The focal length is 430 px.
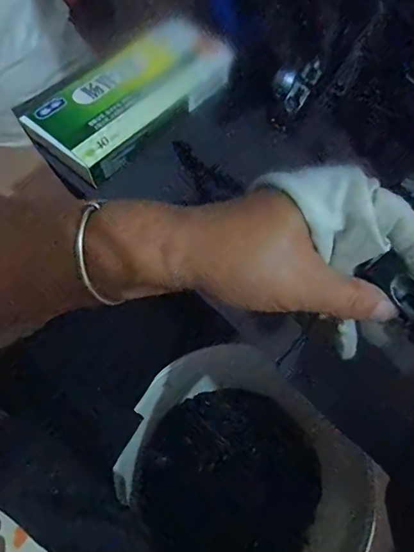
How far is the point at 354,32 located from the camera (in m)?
0.35

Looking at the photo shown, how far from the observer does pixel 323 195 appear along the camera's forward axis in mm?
200

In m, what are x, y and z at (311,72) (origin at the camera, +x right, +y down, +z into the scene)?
(0.087, -0.170, 0.360)

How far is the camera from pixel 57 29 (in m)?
1.03

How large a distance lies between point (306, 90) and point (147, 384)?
0.34 metres

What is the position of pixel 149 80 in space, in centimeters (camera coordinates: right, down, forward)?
(-4.8, -16.3, 36.1)

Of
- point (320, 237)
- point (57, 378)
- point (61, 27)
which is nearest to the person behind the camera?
point (320, 237)

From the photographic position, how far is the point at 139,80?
0.36m

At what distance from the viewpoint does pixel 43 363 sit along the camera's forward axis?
1.444ft

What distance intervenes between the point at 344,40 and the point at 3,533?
0.40 meters

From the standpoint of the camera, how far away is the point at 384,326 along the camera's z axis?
22.6cm

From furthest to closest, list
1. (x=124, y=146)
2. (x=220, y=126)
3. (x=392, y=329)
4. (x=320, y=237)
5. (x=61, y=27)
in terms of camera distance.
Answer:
(x=61, y=27) → (x=220, y=126) → (x=124, y=146) → (x=392, y=329) → (x=320, y=237)

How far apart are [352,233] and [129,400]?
1.144ft

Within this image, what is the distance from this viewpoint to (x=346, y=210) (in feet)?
0.65

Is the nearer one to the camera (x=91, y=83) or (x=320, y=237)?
(x=320, y=237)

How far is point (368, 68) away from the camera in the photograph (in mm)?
354

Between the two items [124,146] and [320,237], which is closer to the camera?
[320,237]

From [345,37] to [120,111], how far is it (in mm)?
193

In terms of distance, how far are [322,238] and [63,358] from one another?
1.107 feet

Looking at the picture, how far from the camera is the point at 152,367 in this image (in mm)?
492

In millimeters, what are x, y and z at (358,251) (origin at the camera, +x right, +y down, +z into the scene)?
(72, -12, 205)

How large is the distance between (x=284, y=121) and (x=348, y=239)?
8.06 inches

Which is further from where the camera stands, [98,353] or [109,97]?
[98,353]
